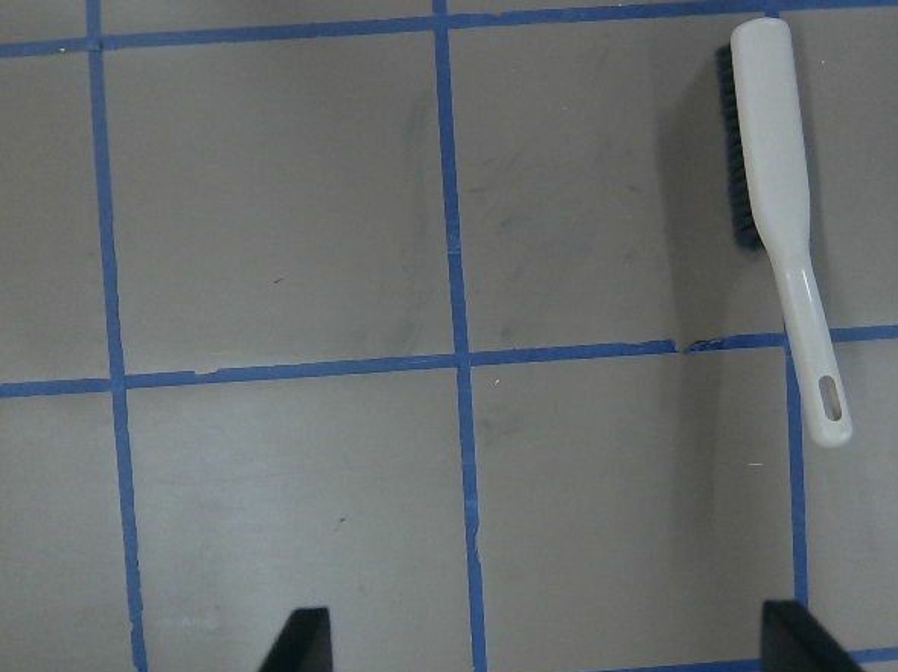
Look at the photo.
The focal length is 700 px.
Determine the left-right offset of the brush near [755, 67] from the fingertips. I need it in centimeters. Answer in JSON. Use signs: + is right.
Answer:
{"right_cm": 15.7}
tcp to the brush along the approach axis, how far
I need it in centimeters. Answer in JSON.
Answer:
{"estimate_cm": 31.2}
